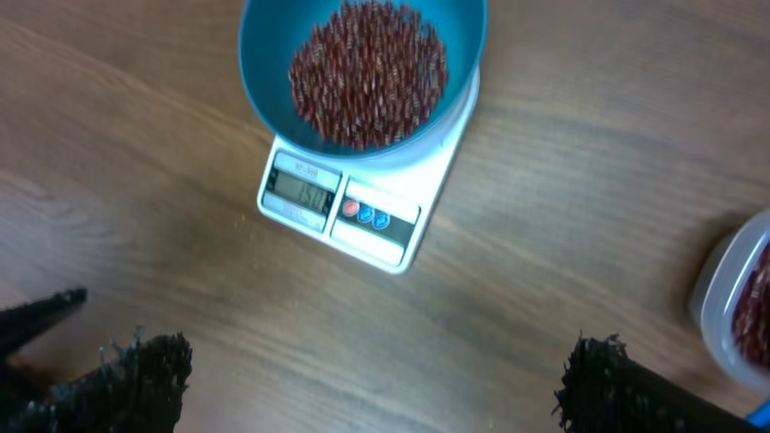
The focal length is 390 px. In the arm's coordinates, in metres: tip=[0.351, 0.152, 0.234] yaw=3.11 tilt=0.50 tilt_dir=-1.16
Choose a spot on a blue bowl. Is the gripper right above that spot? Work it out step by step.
Blue bowl: at (277, 22)
Spot straight below the gripper: (448, 262)
Gap right in the picture ≈ -0.122 m
Gap up in the picture ≈ 0.182 m
Picture right, in the arm's axes = (cos(yaw), sin(yaw)) = (cos(3.11), sin(3.11)) = (-1.000, 0.032)
Picture up, in the arm's axes = (-sin(yaw), cos(yaw)) = (-0.032, -1.000)
Move = gap right × picture right + gap up × picture up = -0.122 × (-1.000, 0.032) + 0.182 × (-0.032, -1.000) = (0.116, -0.186) m
Target = tip + move = (0.351, 0.152) + (0.116, -0.186) = (0.467, -0.034) m
Distance to move = √(0.116² + (-0.186)²) = 0.219 m
Lined up (within 0.02 m)? 0.219 ≥ 0.02, so no
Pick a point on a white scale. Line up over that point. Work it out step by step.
White scale: at (354, 202)
Spot straight below the gripper: (448, 262)
Gap right in the picture ≈ -0.078 m
Gap up in the picture ≈ 0.050 m
Picture right, in the arm's axes = (cos(yaw), sin(yaw)) = (cos(3.11), sin(3.11)) = (-1.000, 0.032)
Picture up, in the arm's axes = (-sin(yaw), cos(yaw)) = (-0.032, -1.000)
Move = gap right × picture right + gap up × picture up = -0.078 × (-1.000, 0.032) + 0.050 × (-0.032, -1.000) = (0.076, -0.052) m
Target = tip + move = (0.351, 0.152) + (0.076, -0.052) = (0.427, 0.100) m
Distance to move = √(0.076² + (-0.052)²) = 0.092 m
Lined up before moving (within 0.02 m)? 0.092 ≥ 0.02, so no
